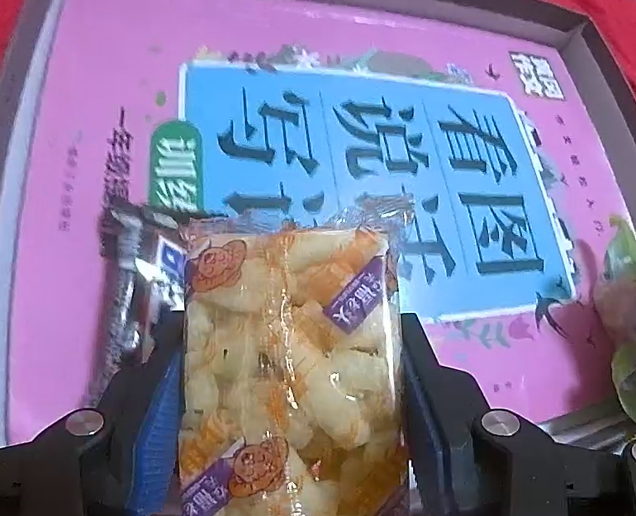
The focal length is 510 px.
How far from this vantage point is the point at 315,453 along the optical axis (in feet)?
0.31

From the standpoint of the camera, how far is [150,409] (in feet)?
0.28

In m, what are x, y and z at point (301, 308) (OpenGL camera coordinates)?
(-0.003, -0.010, -0.102)

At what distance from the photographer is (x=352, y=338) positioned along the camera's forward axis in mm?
101

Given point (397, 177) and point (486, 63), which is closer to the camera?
point (397, 177)

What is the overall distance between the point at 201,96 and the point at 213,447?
14.5 centimetres

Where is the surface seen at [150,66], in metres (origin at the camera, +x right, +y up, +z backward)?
(-0.069, 0.078, -0.191)

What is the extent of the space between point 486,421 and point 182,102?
0.537 feet

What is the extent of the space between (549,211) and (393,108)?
9.0 centimetres

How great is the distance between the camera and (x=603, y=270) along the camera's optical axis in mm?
216

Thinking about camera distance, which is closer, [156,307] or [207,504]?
[207,504]

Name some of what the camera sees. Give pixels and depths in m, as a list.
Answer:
- shallow grey box (21,90): 0.154 m
- pink book (309,90): 0.209 m
- small silver-blue wrapper (135,281): 0.142 m

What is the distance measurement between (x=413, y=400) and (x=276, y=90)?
0.15 m

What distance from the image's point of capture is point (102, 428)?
0.253ft

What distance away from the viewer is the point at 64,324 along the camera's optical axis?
0.482 ft

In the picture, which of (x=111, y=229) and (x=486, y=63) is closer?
(x=111, y=229)

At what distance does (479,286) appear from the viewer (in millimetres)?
197

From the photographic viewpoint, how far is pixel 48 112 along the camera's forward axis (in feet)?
0.56
